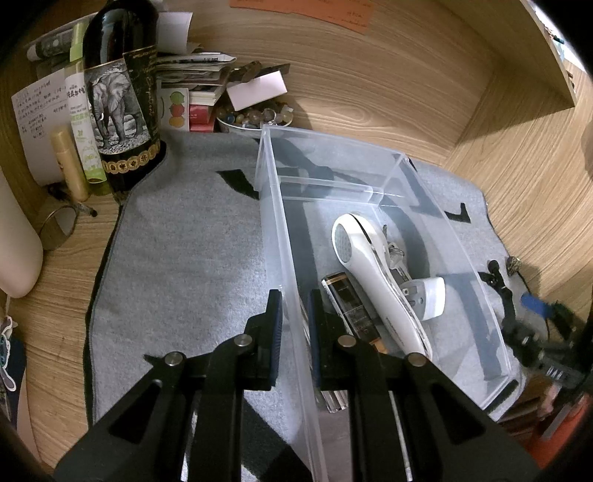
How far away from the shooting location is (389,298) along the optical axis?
6.24 inches

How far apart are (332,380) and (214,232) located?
0.165 meters

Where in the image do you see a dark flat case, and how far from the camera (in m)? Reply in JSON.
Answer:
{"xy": [350, 300], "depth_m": 0.172}

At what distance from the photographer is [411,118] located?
36.8cm

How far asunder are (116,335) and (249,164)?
0.223 metres

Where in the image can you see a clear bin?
(404, 174)

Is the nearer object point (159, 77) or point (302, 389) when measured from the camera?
point (302, 389)

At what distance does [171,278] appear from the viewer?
0.160 meters

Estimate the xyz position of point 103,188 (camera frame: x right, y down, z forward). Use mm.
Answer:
(-230, -61, 193)

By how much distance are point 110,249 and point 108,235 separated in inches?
1.18

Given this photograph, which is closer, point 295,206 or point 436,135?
point 295,206

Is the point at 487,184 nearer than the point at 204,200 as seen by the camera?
No

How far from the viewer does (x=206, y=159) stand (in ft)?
0.784

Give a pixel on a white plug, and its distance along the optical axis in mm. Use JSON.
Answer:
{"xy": [426, 297], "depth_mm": 162}

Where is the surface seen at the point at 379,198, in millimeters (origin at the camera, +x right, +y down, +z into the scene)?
(103, -51, 268)

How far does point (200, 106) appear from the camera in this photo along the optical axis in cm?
20.9

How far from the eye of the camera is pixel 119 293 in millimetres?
138

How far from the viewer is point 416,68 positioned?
28.0cm

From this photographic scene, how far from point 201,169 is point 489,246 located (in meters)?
0.469

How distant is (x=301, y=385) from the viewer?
0.083m
